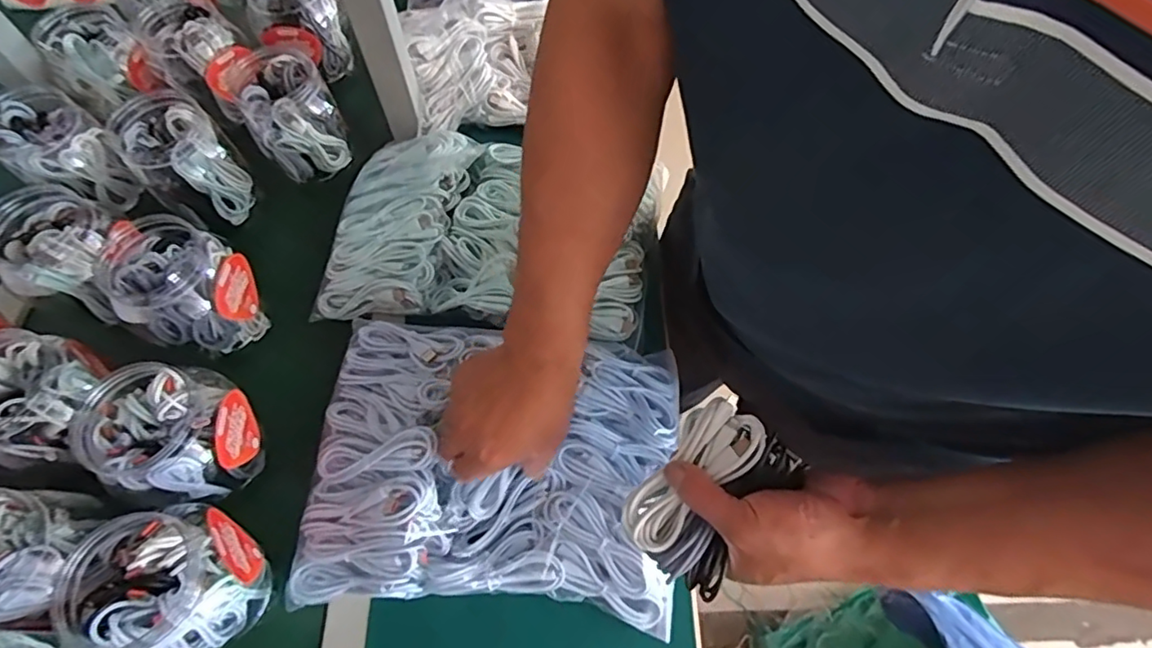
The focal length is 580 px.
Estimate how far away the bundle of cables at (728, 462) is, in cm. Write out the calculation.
Edges: (765, 427), (657, 565)
Actual span ≈ 11.9 cm
Span in pixels = √((765 - 657)² + (565 - 427)²) = 175 px
Depth = focal length × actual span / span in pixels = 580 × 11.9 / 175 = 39.4 cm
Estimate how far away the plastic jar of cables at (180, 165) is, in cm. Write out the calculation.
Edges: (133, 97), (240, 225)
Actual span ≈ 19.1 cm
Span in pixels = √((240 - 133)² + (225 - 97)²) = 167 px
Depth = focal length × actual span / span in pixels = 580 × 19.1 / 167 = 66.3 cm
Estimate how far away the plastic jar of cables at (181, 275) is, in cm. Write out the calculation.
Edges: (101, 248), (268, 330)
Actual span ≈ 19.0 cm
Span in pixels = √((268 - 101)² + (330 - 248)²) = 186 px
Depth = focal length × actual span / span in pixels = 580 × 19.0 / 186 = 59.2 cm
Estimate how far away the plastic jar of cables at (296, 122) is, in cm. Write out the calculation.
Edges: (252, 51), (334, 175)
Actual span ≈ 17.8 cm
Span in pixels = √((334 - 252)² + (175 - 51)²) = 149 px
Depth = focal length × actual span / span in pixels = 580 × 17.8 / 149 = 69.3 cm
